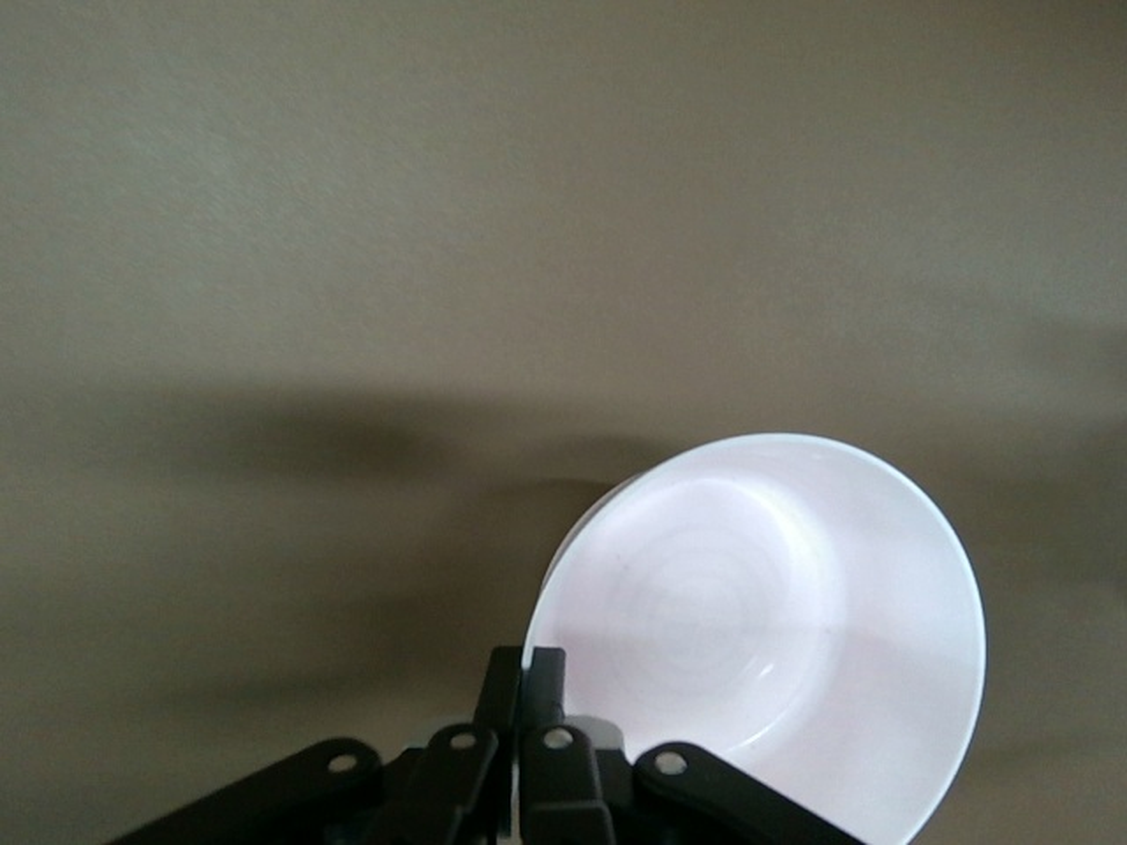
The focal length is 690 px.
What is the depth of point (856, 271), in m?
0.291
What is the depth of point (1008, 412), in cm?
33.2
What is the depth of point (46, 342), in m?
0.205
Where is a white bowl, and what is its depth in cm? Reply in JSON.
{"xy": [765, 602], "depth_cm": 20.4}
